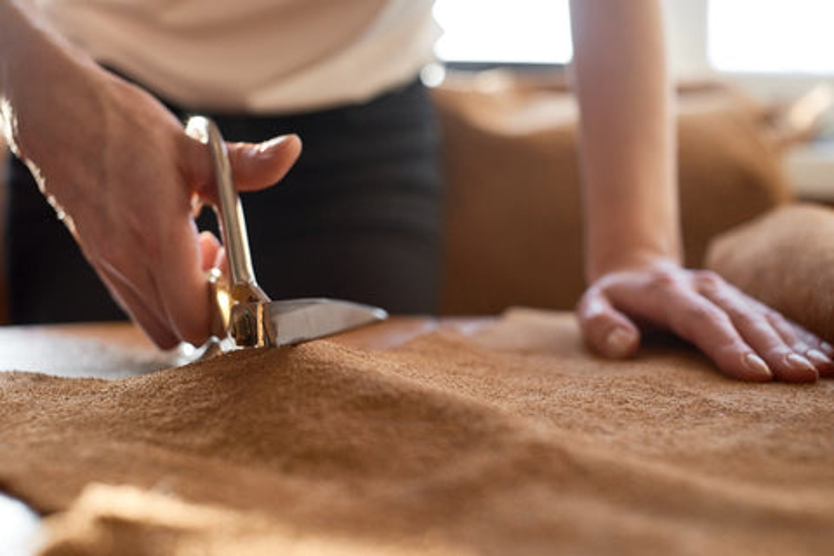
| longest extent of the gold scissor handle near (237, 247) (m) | 0.128 |
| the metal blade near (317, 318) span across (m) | 0.022 |
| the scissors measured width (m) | 0.080 |
